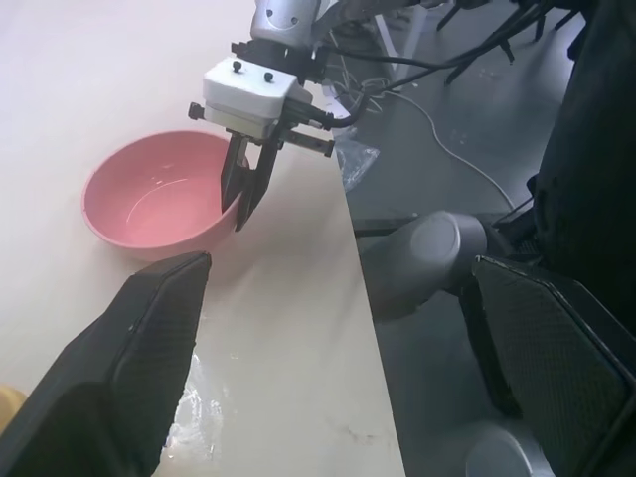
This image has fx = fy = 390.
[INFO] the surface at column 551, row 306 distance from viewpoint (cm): 7.1
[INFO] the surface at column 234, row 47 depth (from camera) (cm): 27.2
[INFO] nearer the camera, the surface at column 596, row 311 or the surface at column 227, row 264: surface at column 596, row 311
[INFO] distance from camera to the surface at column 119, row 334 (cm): 6.2
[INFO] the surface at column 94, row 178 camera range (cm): 31.0
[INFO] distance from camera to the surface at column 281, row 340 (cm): 30.6
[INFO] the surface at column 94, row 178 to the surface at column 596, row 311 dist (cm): 33.8
